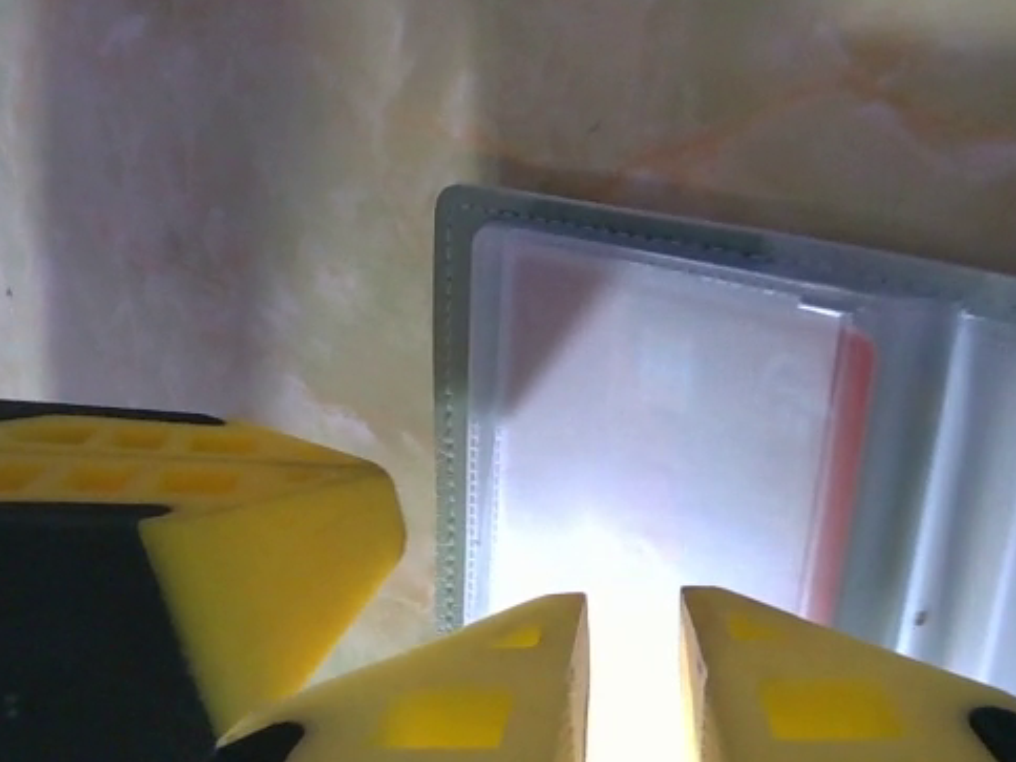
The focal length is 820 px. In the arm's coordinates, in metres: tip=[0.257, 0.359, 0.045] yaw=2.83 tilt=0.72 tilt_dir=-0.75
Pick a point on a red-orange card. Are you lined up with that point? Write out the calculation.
Red-orange card: pixel (847, 467)
Spot straight below the gripper: (728, 564)
Error right in the image ≈ 0.016 m
Error up in the image ≈ 0.017 m
Image right, in the arm's axes = (cos(yaw), sin(yaw)) = (cos(2.83), sin(2.83)) = (-0.952, 0.307)
Image up, in the arm's axes = (-sin(yaw), cos(yaw)) = (-0.307, -0.952)
Move = error right × image right + error up × image up = 0.016 × (-0.952, 0.307) + 0.017 × (-0.307, -0.952) = (-0.020, -0.011) m
Target = tip + move = (0.257, 0.359) + (-0.020, -0.011) = (0.237, 0.348) m
Length of the move = √((-0.020)² + (-0.011)²) = 0.023 m
Lined up (within 0.02 m)? 0.023 ≥ 0.02, so no
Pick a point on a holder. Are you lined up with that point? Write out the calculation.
Holder: pixel (781, 414)
Spot straight below the gripper: (728, 564)
Error right in the image ≈ 0.008 m
Error up in the image ≈ 0.021 m
Image right, in the arm's axes = (cos(yaw), sin(yaw)) = (cos(2.83), sin(2.83)) = (-0.952, 0.307)
Image up, in the arm's axes = (-sin(yaw), cos(yaw)) = (-0.307, -0.952)
Move = error right × image right + error up × image up = 0.008 × (-0.952, 0.307) + 0.021 × (-0.307, -0.952) = (-0.014, -0.018) m
Target = tip + move = (0.257, 0.359) + (-0.014, -0.018) = (0.243, 0.341) m
Length of the move = √((-0.014)² + (-0.018)²) = 0.023 m
Lined up (within 0.02 m)? 0.023 ≥ 0.02, so no
